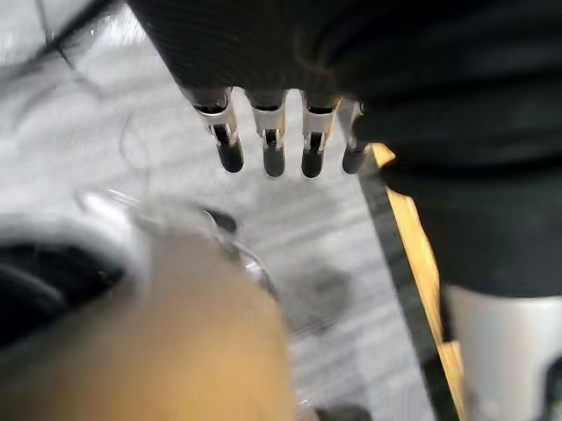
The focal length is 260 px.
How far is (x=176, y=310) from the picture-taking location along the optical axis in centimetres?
14.2

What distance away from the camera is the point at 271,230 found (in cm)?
57.9

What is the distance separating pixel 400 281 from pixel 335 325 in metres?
0.19

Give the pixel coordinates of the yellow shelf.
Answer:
(413, 254)

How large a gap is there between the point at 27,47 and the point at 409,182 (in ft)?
2.59

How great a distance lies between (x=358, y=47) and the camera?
5.8 cm

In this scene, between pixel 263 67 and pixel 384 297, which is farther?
pixel 384 297

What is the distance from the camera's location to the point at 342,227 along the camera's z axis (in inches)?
23.98

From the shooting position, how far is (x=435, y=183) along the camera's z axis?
0.199ft

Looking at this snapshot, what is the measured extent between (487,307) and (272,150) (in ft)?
0.45

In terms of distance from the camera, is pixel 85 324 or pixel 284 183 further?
pixel 284 183

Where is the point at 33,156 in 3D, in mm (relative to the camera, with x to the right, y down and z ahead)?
(-485, -116, 497)

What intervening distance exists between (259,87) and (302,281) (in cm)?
52.8

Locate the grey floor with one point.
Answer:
(334, 238)

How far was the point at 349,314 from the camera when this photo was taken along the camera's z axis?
23.33 inches

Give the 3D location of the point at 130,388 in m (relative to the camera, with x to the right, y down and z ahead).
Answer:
(-0.063, 0.067, 0.104)

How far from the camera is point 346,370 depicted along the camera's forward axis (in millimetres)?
579

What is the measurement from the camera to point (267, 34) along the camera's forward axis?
0.212ft

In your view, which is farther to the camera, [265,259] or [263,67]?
[265,259]
